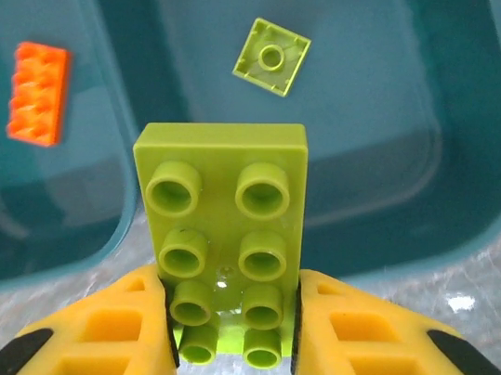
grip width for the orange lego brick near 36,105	3 cm.
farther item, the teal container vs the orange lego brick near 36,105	The orange lego brick.
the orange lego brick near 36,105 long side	7 cm.
